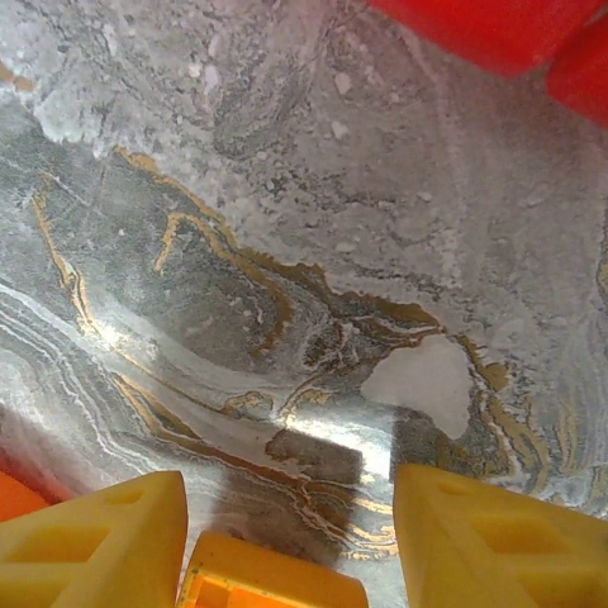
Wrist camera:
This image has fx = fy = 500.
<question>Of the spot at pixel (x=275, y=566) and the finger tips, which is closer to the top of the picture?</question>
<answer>the finger tips</answer>
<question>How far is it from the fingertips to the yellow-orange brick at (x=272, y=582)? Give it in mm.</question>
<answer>16 millimetres</answer>
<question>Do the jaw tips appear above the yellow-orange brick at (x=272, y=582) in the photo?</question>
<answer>yes</answer>
